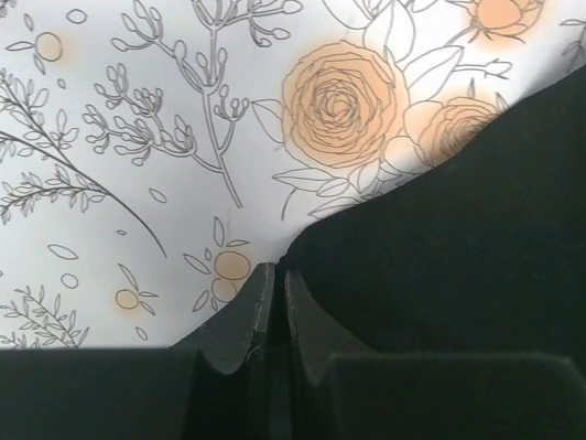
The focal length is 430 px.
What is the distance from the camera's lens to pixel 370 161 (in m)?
0.14

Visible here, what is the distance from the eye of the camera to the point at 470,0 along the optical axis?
129mm

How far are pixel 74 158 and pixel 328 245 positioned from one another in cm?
9.2

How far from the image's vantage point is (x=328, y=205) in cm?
14.5

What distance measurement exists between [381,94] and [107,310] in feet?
0.41

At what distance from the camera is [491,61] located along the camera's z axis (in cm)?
13.2

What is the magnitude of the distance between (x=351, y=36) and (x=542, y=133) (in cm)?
6.5

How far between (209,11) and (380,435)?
0.437 ft

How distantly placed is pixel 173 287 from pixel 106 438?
0.13 meters

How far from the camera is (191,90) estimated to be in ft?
0.45

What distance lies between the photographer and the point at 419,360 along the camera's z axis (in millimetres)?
33

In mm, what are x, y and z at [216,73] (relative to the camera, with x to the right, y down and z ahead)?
(-24, -46, 137)

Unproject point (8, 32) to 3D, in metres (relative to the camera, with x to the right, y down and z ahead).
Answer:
(-0.092, -0.061, 0.137)

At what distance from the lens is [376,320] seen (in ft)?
0.50

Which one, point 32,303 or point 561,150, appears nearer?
point 561,150

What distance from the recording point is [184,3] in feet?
0.43

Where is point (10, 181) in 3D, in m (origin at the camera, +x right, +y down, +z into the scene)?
(-0.100, -0.014, 0.148)

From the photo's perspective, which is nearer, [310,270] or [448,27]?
[448,27]

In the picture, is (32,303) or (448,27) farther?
(32,303)

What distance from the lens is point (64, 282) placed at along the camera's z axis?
15.7 centimetres

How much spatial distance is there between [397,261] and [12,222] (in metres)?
0.14
